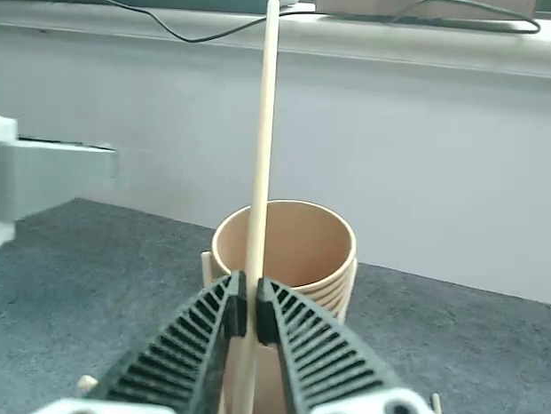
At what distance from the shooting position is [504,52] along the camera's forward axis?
0.320m

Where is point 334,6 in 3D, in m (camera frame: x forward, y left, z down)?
(0.366, -0.054, -0.183)

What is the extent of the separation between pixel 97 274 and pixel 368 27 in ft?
1.274

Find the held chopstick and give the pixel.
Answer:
(265, 123)

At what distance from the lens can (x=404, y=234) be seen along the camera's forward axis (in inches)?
17.83

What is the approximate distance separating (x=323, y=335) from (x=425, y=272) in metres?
0.406

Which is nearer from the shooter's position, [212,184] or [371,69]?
[371,69]

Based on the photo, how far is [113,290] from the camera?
1.454 feet

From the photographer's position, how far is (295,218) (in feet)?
0.804

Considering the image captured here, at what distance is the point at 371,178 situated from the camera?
1.431 ft

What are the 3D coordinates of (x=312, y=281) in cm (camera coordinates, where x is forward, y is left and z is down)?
(25.9, -2.4, 4.8)

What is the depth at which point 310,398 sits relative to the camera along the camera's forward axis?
0.262 ft

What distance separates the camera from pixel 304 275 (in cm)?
26.2

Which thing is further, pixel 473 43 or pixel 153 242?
pixel 153 242

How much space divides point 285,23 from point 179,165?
0.761 ft

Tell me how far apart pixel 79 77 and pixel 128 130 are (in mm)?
87

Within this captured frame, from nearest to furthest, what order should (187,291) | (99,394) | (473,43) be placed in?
(99,394) → (473,43) → (187,291)

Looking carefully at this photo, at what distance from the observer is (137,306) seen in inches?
16.60
